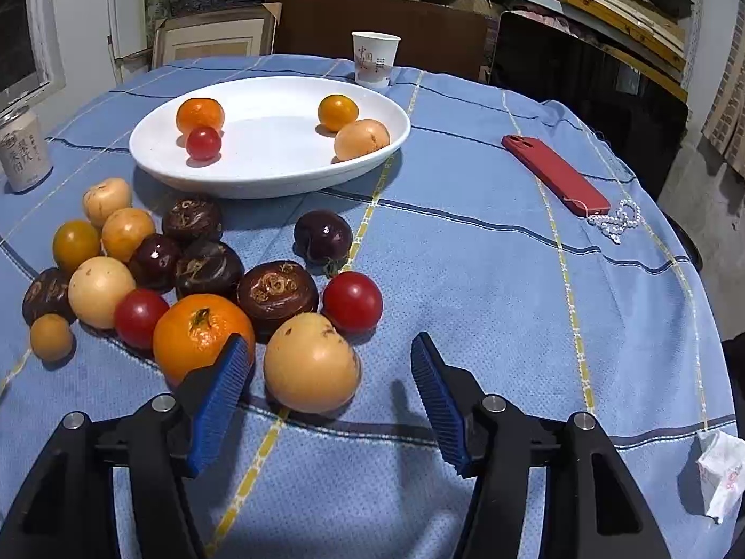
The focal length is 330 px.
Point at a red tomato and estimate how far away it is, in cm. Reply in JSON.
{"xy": [351, 297], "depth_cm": 15.1}
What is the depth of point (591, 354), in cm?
14.7
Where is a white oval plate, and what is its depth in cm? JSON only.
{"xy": [275, 152], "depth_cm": 27.6}
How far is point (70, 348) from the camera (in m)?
0.13
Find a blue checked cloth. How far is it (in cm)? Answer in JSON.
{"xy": [355, 497], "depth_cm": 10.5}
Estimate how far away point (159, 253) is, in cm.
16.7
